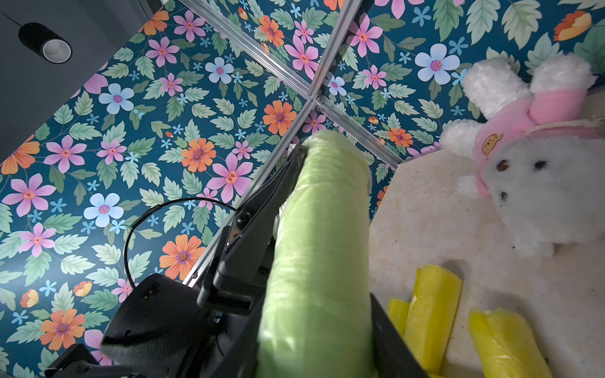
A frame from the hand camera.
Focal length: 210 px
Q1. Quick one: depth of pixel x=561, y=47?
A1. 32.8 centimeters

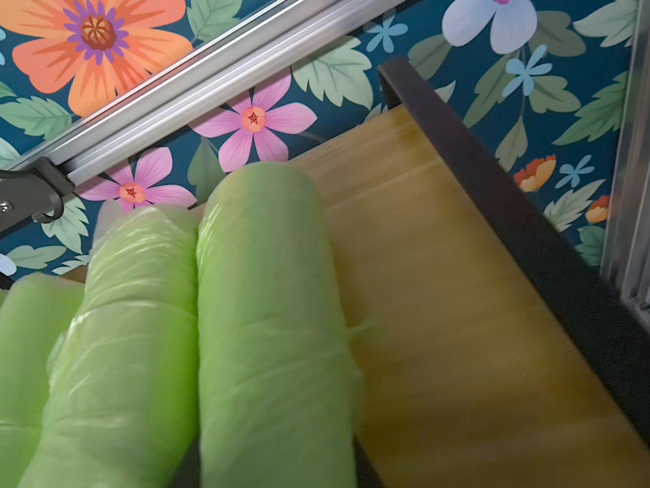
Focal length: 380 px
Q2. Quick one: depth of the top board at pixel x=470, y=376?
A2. 11.7 centimeters

